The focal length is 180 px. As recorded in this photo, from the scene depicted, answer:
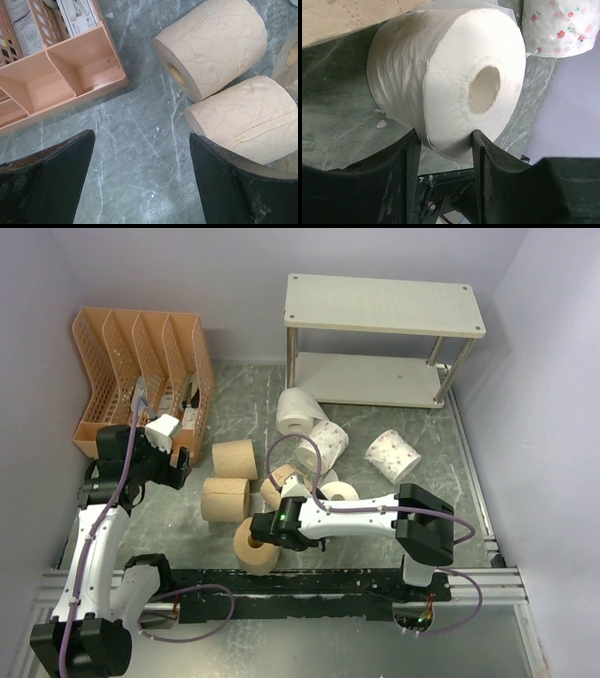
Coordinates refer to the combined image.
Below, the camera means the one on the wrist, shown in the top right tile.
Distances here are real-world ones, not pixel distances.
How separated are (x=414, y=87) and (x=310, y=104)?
10.5cm

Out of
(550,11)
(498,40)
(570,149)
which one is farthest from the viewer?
(570,149)

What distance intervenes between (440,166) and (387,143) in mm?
110

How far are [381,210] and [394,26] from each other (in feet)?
0.41

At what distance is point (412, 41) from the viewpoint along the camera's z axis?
0.364 feet

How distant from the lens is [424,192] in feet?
0.93

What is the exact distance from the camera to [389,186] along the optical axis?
0.08 meters

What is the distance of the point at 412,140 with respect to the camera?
12.0 centimetres

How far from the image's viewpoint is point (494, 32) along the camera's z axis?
0.390 ft

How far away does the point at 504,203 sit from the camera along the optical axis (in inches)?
2.83

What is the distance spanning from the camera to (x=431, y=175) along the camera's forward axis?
28.3cm

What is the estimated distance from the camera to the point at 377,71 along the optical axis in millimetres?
149

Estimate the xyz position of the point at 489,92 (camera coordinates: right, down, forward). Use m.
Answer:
(0.027, -0.015, 0.145)

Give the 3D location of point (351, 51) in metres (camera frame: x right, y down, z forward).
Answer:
(-0.089, -0.051, 0.158)

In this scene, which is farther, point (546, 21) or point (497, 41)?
point (546, 21)

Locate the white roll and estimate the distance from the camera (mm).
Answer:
(432, 79), 103 mm

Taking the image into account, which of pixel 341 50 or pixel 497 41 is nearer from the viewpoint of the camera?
pixel 497 41
